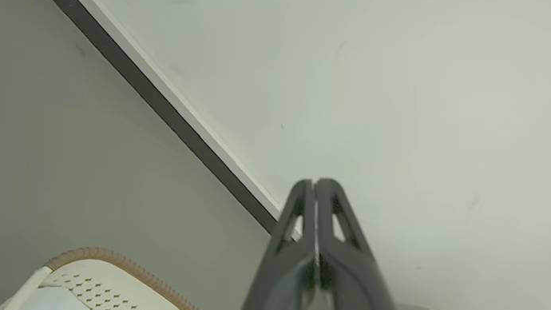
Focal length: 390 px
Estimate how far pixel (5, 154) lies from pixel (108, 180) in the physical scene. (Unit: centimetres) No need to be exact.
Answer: 15
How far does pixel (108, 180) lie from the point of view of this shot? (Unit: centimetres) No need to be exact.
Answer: 63
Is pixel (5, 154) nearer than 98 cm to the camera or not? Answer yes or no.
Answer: yes
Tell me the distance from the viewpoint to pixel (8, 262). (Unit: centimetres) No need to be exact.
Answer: 47
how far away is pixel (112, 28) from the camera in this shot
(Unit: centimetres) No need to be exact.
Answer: 69
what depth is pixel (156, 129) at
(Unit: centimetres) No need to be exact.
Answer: 76
